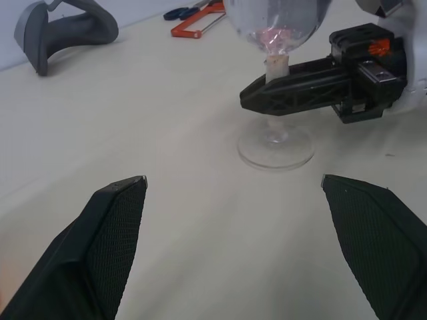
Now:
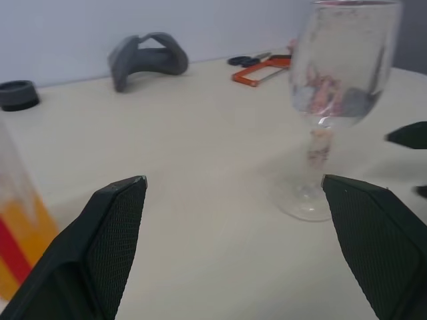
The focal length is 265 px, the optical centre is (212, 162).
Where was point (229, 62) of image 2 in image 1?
[165, 17]
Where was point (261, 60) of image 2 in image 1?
[201, 8]
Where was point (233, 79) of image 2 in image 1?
[173, 35]
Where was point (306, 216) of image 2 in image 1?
[278, 164]
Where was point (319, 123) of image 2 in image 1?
[271, 42]
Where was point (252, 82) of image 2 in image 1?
[194, 33]
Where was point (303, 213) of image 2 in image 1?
[275, 161]
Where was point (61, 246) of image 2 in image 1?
on the gripper
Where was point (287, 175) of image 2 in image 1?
[249, 123]
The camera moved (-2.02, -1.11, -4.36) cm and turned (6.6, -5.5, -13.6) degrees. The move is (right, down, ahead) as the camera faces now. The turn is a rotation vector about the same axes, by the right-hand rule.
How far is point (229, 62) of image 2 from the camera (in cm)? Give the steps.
In image 1: (165, 17)
Lens distortion: small
With the camera's turn undone = (165, 17) rotated by (-6.6, 5.5, 13.6) degrees = (222, 51)
Parallax in y = 51 - 62 = -11 px
Pixels from centre = 51 - 162 = -111 px
Depth = (focal length × move down - pixels from centre × move ahead) / parallax = (265 × (-1.11) - (-111) × (-4.36)) / (-11) = (-294.15 - 483.96) / (-11) = -778.11 / (-11) = 70.7 cm
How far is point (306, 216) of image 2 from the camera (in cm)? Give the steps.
In image 1: (278, 164)
Lens distortion: small
With the camera's turn undone = (278, 164) rotated by (-6.6, 5.5, 13.6) degrees = (300, 214)
Parallax in x = 300 - 306 = -6 px, too small to triangulate
Depth by eye ≈ 25.7 cm
